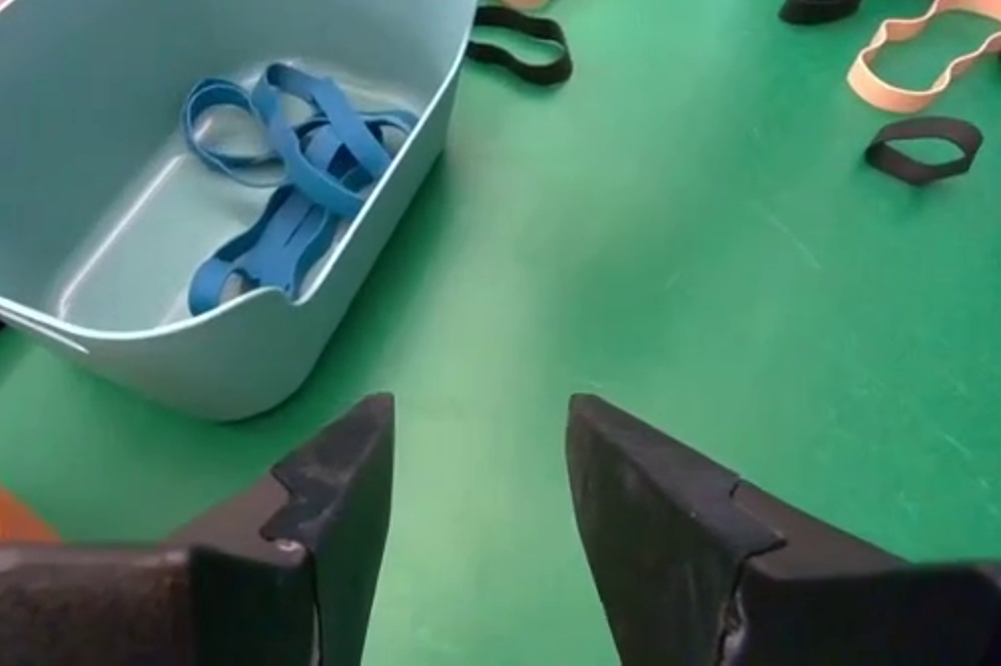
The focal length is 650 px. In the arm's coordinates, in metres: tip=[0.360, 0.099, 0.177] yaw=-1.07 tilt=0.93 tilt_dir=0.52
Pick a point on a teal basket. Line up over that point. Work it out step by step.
Teal basket: at (18, 178)
Going straight down, the gripper lands at: (454, 606)
Error right in the picture ≈ -0.205 m
Error up in the picture ≈ 0.178 m
Picture right, in the arm's axes = (cos(yaw), sin(yaw)) = (cos(-1.07), sin(-1.07)) = (0.480, -0.877)
Picture up, in the arm's axes = (-sin(yaw), cos(yaw)) = (0.877, 0.480)
Move = error right × picture right + error up × picture up = -0.205 × (0.480, -0.877) + 0.178 × (0.877, 0.480) = (0.058, 0.265) m
Target = tip + move = (0.360, 0.099) + (0.058, 0.265) = (0.418, 0.364) m
Distance to move = √(0.058² + 0.265²) = 0.271 m
Lined up to begin with (within 0.02 m)? 0.271 ≥ 0.02, so no
